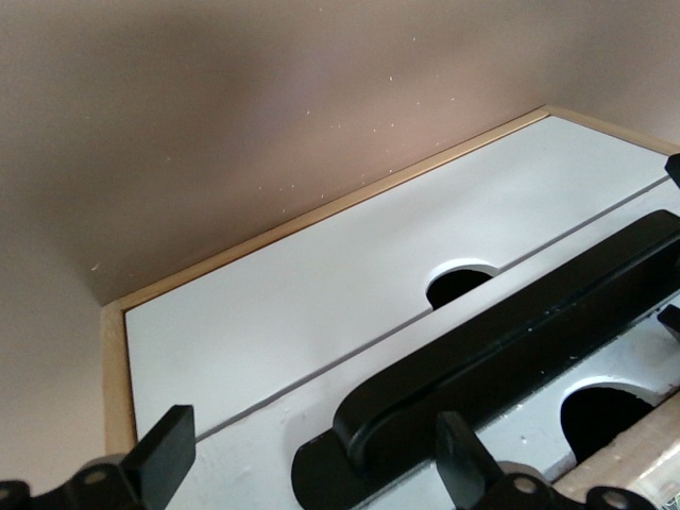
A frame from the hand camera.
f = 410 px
<question>Depth ordering question: point 659,231 in front of point 455,372 relative to the camera? True or false?</question>
<answer>False.</answer>
<question>What's the depth to point 522,99 in centimeters?</question>
<answer>30.6 cm.</answer>
<question>What is the distance between the camera and point 30,119 in centimeters?</question>
<answer>17.5 cm.</answer>
<question>What's the length of the vector from point 24,90 to point 30,119 in centimeters?</question>
<answer>1.2 cm.</answer>
<question>Measure the straight-line distance from point 522,99 to point 288,483. Use centimeters.</question>
<answer>29.7 cm.</answer>
<question>Next, the distance between point 455,372 and point 163,19. Use centimeters.</question>
<answer>18.9 cm.</answer>
<question>What's the camera's distance to point 24,90 in centimeters?</question>
<answer>17.0 cm.</answer>
<question>In this image, is point 163,19 over 27 cm away from the camera? True or false?</question>
<answer>False.</answer>
